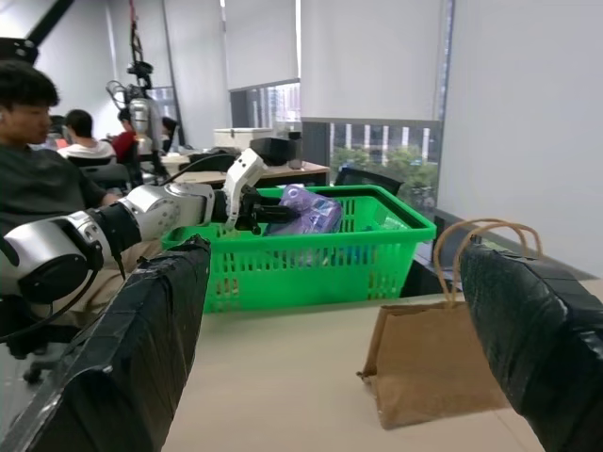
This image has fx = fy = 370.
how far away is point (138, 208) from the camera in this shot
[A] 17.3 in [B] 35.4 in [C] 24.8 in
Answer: [A] 17.3 in
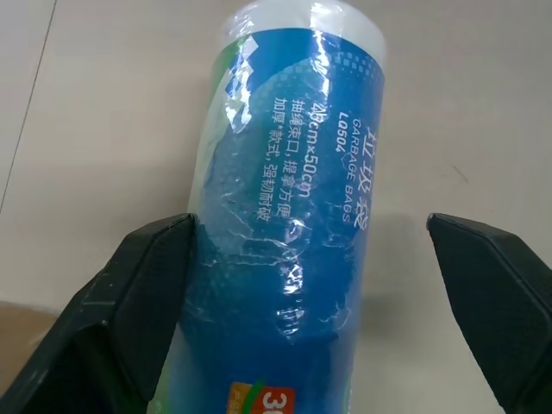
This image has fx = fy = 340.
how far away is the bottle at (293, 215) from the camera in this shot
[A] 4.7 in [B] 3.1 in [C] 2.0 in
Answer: [B] 3.1 in
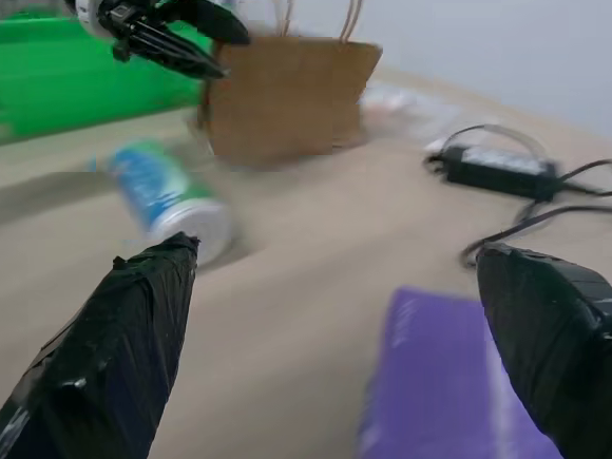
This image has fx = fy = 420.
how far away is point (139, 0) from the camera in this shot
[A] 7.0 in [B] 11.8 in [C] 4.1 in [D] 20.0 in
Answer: [B] 11.8 in
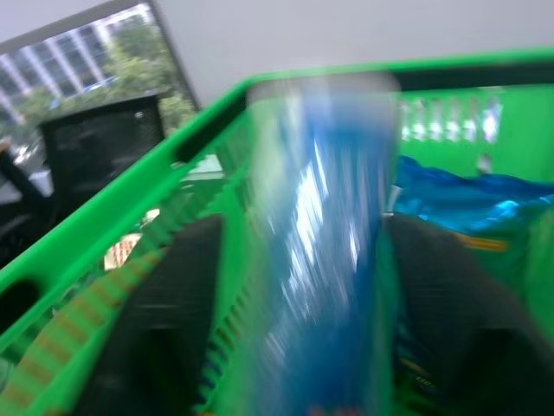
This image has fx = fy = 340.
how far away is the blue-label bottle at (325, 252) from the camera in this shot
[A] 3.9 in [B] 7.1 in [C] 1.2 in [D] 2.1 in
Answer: [A] 3.9 in
